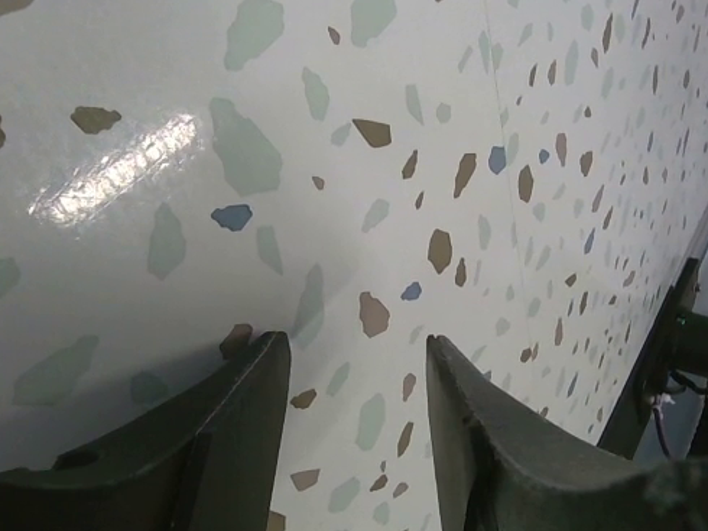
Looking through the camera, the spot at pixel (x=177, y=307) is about 13 cm away.
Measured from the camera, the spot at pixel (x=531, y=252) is 27 cm away.
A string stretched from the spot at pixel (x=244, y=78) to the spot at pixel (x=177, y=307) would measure 5 cm.
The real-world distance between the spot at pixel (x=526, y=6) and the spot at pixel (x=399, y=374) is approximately 15 cm.
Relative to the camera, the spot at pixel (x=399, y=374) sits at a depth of 21 cm.
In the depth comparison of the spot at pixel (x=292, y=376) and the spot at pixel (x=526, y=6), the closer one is the spot at pixel (x=292, y=376).
